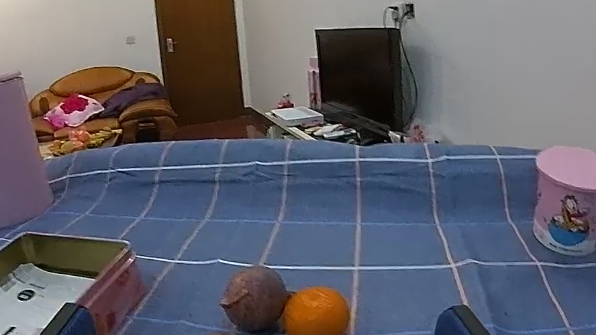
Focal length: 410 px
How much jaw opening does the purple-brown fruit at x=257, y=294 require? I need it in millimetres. 43 mm
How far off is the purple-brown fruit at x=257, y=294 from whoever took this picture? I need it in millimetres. 276 mm
